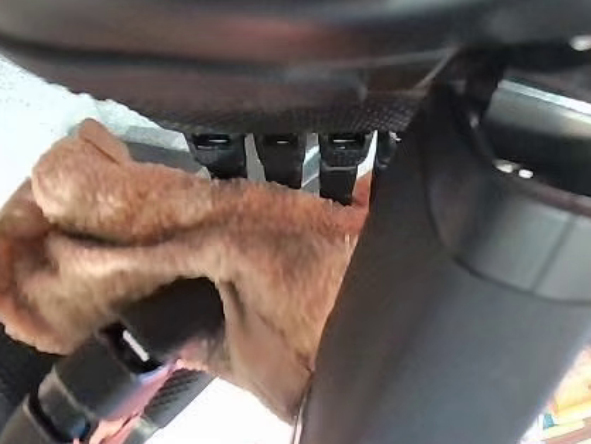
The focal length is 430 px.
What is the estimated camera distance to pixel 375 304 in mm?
70

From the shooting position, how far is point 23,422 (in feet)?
0.436

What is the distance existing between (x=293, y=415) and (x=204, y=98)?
85 mm

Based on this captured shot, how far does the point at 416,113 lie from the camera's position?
2.64 inches

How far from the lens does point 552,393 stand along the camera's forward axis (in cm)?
6.8

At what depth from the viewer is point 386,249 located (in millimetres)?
68

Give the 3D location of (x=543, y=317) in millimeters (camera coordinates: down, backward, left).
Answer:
(13, -58, -35)

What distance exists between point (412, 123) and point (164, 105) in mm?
42

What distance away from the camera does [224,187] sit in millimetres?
130

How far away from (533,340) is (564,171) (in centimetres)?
2.4

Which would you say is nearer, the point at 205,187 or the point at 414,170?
the point at 414,170

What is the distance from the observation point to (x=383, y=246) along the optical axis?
6.8cm

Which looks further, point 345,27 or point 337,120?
point 337,120

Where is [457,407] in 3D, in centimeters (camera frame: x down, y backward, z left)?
(3.1, -6.8, -2.7)

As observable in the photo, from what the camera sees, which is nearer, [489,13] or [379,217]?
[489,13]

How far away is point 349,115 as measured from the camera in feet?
0.269

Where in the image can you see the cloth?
(163, 259)

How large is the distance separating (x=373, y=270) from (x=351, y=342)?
0.015 meters
